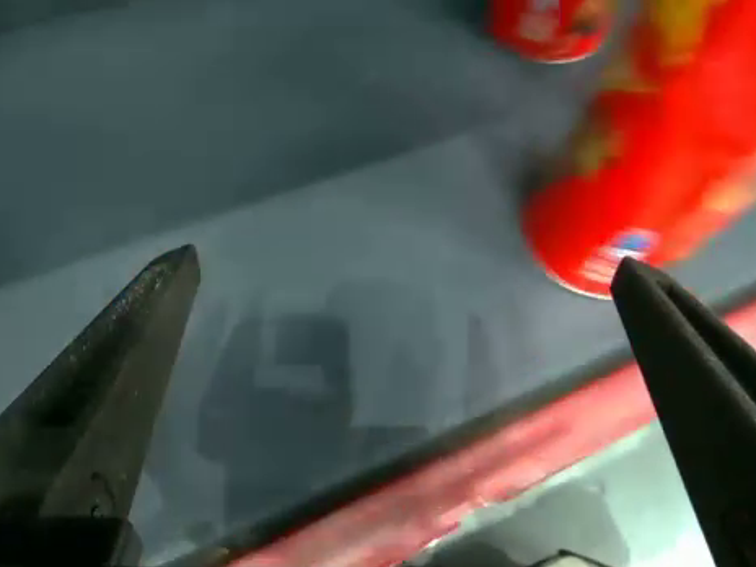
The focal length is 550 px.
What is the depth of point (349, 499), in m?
0.193
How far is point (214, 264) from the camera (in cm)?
23.3
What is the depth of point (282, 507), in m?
0.189
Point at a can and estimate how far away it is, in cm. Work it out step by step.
Position in the image: (553, 30)
Endpoints: (491, 31), (606, 31)
Apparent span = 606 − 491 = 115 px
Real span ≈ 6.1 cm
Depth = focal length × real span ÷ apparent span = 550 × 6.1 ÷ 115 = 29.2 cm
